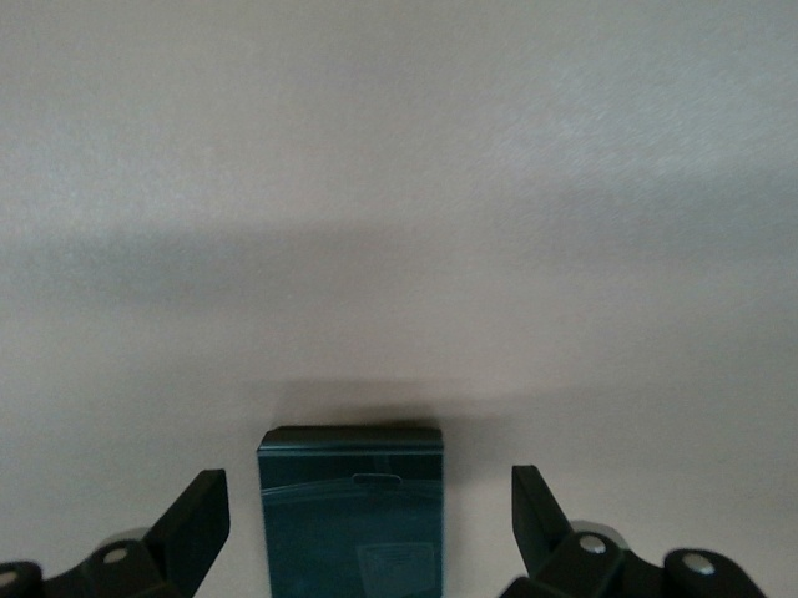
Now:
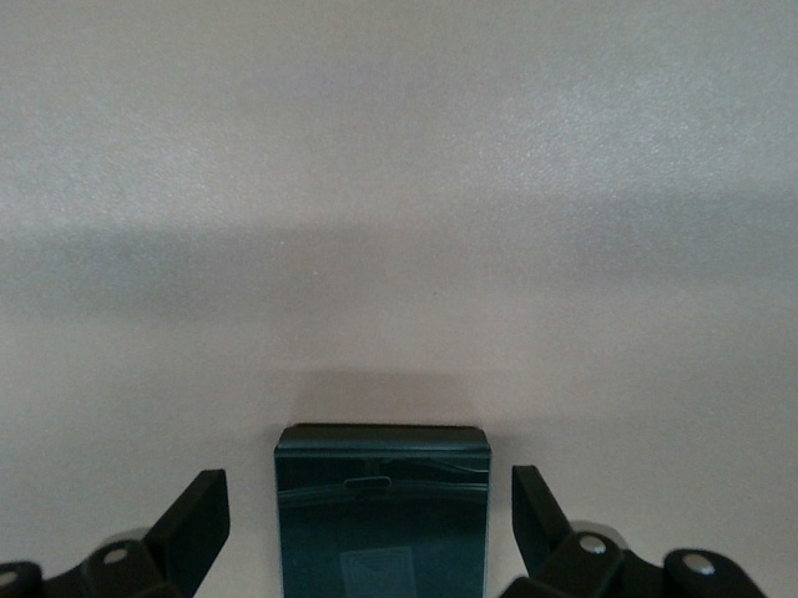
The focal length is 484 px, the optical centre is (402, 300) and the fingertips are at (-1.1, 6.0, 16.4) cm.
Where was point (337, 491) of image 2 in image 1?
[317, 488]
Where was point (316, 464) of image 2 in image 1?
[295, 462]
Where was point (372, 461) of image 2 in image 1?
[343, 460]
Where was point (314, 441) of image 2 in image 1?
[294, 442]
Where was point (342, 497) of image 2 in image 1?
[321, 494]
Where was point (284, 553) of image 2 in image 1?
[270, 551]
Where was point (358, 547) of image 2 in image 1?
[340, 545]
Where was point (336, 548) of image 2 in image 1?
[318, 546]
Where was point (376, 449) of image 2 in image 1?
[350, 448]
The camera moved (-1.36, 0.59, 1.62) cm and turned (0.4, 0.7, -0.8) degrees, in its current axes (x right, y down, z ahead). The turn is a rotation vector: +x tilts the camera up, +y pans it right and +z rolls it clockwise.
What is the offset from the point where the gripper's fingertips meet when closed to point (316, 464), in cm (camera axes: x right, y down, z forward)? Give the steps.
Match in image 1: (295, 462)
Lens distortion: small
With the camera's turn undone = (295, 462) rotated by (-0.4, -0.7, 0.8) degrees = (286, 465)
Shift in x = 286 - 316 = -30 px
Pixels from centre = 286 - 402 = -116 px
Depth = (focal length · move right - pixels from centre · move ahead) / shift = (484 · (-1.36) - (-116) · 1.62) / (-30) = (-658.24 - (-187.92)) / (-30) = -470.32 / (-30) = 15.7 cm
Right of the camera = (x - centre x) · depth / focal length = (316 - 402) · 15.7 / 484 = -2.8 cm
Down from the camera = (y - centre y) · depth / focal length = (464 - 300) · 15.7 / 484 = 5.3 cm
From the fingertips = (right, down, depth) - fingertips = (-2.8, 5.3, 15.7) - (-1.1, 6.0, 16.4) = (-1.7, -0.7, -0.7) cm
Would the fingertips close on that exact spot? yes
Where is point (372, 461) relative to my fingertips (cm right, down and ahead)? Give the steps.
Match in image 1: (343, 460)
Lens distortion: small
With the camera's turn undone = (343, 460) rotated by (-0.4, -0.7, 0.8) degrees = (335, 463)
Shift in x = 335 - 372 = -37 px
Pixels from centre = 335 - 402 = -67 px
Depth = (focal length · move right - pixels from centre · move ahead) / shift = (484 · (-1.36) - (-67) · 1.62) / (-37) = (-658.24 - (-108.54)) / (-37) = -549.7 / (-37) = 14.9 cm
Right of the camera = (x - centre x) · depth / focal length = (372 - 402) · 14.9 / 484 = -0.9 cm
Down from the camera = (y - centre y) · depth / focal length = (461 - 300) · 14.9 / 484 = 5.0 cm
From the fingertips = (right, down, depth) - fingertips = (-0.9, 5.0, 14.9) - (-1.1, 6.0, 16.4) = (0.2, -1.0, -1.5) cm
Would the fingertips close on that exact spot? maybe
